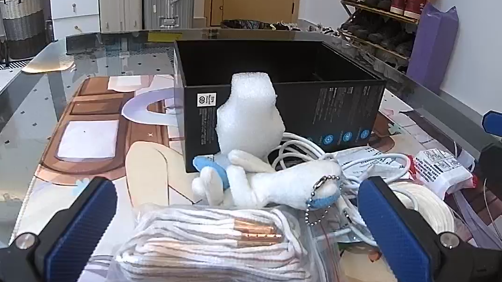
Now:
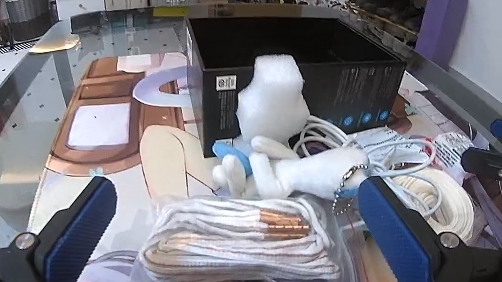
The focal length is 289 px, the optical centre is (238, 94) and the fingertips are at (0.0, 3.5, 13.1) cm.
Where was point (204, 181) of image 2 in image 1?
[185, 194]
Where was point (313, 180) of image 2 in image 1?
[287, 192]
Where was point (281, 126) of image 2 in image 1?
[257, 141]
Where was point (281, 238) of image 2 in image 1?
[253, 245]
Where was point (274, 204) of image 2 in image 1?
[249, 214]
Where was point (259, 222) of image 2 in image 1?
[233, 230]
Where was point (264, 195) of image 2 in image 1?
[240, 205]
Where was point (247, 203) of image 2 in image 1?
[223, 212]
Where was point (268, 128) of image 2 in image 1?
[244, 142]
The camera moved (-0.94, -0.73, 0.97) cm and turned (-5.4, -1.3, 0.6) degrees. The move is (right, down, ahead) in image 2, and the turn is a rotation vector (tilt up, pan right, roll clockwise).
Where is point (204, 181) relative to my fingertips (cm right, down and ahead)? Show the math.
Same point in image 1: (185, 194)
Lens distortion: too large to triangulate
Depth by eye ≈ 19.5 cm
Right of the camera ≈ -2.4 cm
Down from the camera ≈ 6.1 cm
Offset = (right, down, depth) - fingertips = (-2.4, 6.1, 19.5) - (0.0, 3.5, 13.1) = (-2.4, 2.6, 6.4) cm
Between the fingers? no
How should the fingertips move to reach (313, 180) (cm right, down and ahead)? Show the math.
Same point in image 1: (287, 192)
Lens distortion: too large to triangulate
Depth by eye ≈ 14.0 cm
Right of the camera ≈ 3.9 cm
Down from the camera ≈ 4.4 cm
Offset = (right, down, depth) - fingertips = (3.9, 4.4, 14.0) - (0.0, 3.5, 13.1) = (3.9, 0.9, 0.9) cm
Between the fingers? maybe
